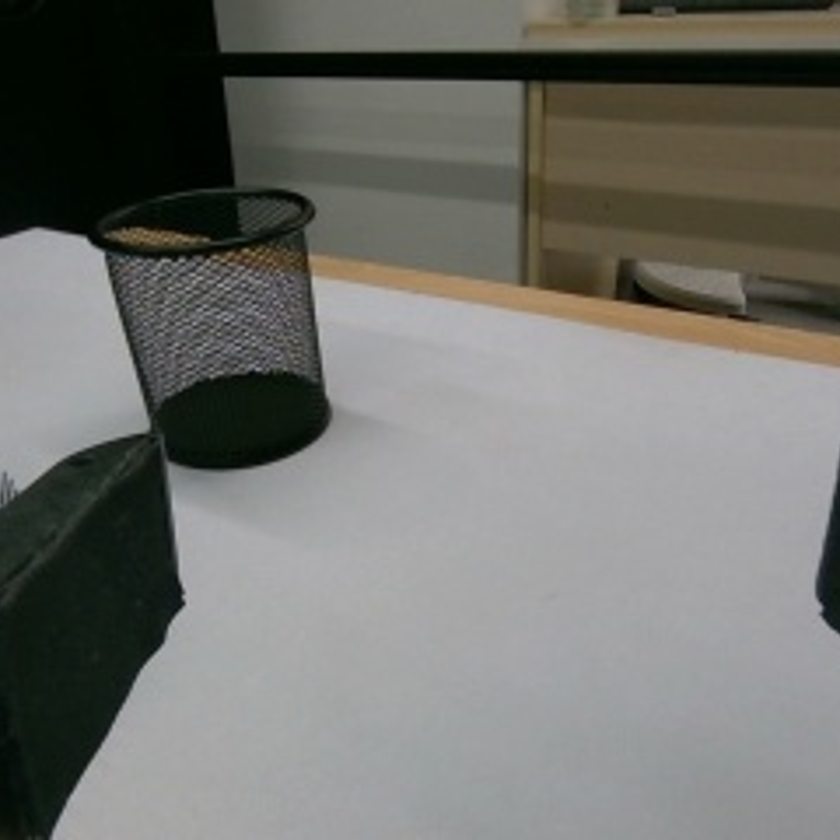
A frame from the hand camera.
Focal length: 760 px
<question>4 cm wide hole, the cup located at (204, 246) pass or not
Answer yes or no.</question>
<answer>no</answer>
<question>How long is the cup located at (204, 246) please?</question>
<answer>about 12.5 cm</answer>
